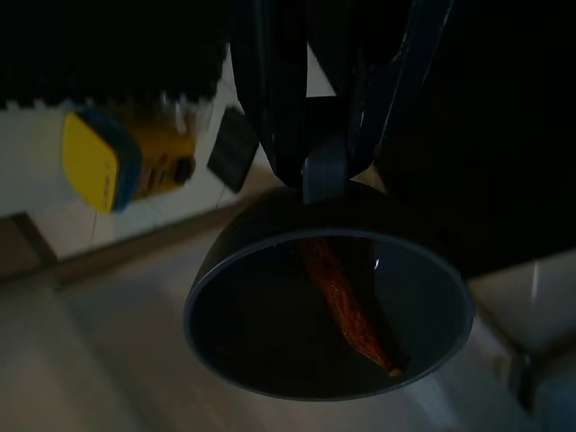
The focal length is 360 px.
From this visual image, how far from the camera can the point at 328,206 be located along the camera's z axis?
0.294 feet

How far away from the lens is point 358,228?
0.267 feet

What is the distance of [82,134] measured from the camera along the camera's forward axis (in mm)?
956

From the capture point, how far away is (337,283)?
14.2cm

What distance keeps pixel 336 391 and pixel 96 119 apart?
101.8 cm

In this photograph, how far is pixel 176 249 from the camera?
1.337 feet

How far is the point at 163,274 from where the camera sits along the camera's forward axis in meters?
0.39

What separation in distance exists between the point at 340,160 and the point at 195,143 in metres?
1.09

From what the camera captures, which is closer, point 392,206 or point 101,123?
point 392,206

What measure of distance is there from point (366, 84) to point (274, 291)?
11.9 cm

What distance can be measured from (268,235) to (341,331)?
95 mm

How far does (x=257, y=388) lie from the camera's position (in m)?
0.15

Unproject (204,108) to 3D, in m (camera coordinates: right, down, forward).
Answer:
(-0.238, -0.335, 1.019)

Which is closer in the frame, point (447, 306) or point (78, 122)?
point (447, 306)

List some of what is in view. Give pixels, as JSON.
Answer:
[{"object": "dark round bowl", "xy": [329, 307]}]

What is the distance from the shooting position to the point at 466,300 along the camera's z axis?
0.345ft

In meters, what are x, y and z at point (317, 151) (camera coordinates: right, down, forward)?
(0.007, -0.017, 0.082)

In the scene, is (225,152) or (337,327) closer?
(337,327)
